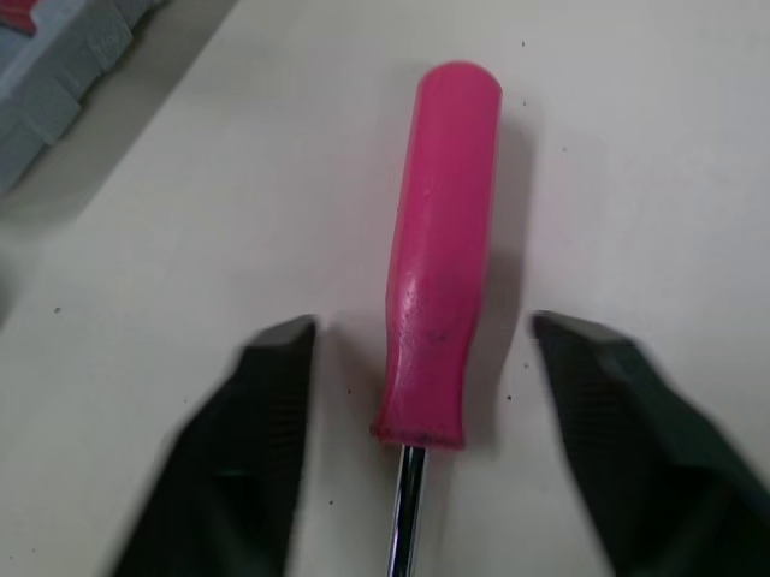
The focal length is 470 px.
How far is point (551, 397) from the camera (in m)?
0.10
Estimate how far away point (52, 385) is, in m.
0.10
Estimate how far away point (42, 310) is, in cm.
10.7
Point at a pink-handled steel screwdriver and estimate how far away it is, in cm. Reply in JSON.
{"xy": [439, 253], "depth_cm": 9.2}
